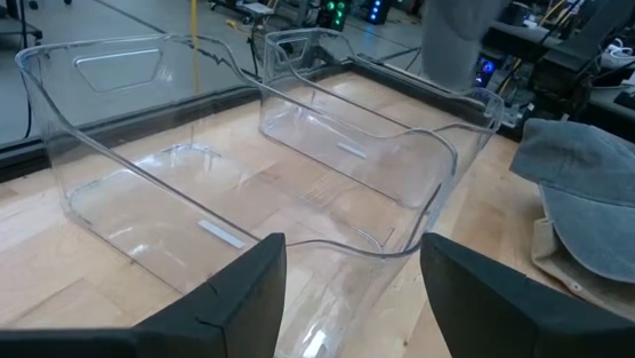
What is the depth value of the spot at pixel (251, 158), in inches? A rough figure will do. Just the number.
15
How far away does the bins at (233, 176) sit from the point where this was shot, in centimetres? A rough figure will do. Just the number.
35
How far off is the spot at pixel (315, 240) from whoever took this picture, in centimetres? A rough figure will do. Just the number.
31
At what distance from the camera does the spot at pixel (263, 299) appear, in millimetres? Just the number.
79
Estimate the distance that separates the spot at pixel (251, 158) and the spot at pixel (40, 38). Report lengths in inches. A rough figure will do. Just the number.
109
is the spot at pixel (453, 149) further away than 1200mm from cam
no
